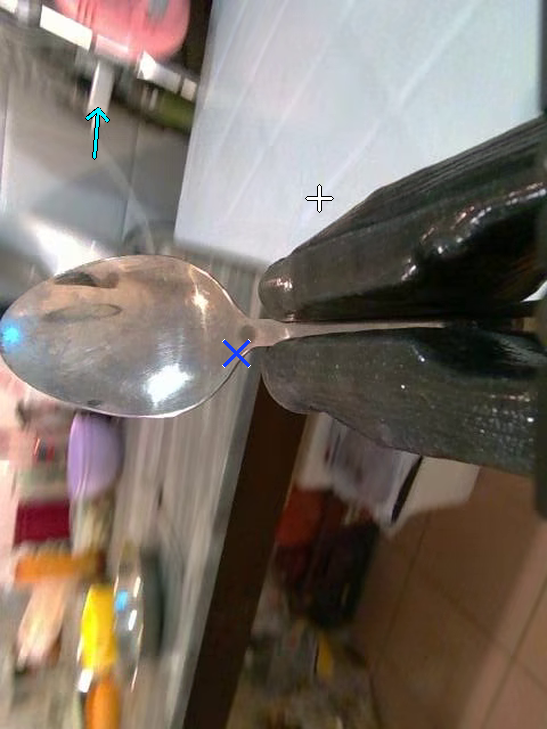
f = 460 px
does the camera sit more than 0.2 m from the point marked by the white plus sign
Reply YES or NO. YES
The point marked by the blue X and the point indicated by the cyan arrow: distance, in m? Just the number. 0.744
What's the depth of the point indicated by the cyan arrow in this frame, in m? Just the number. 0.703
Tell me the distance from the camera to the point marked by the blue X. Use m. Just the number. 0.113
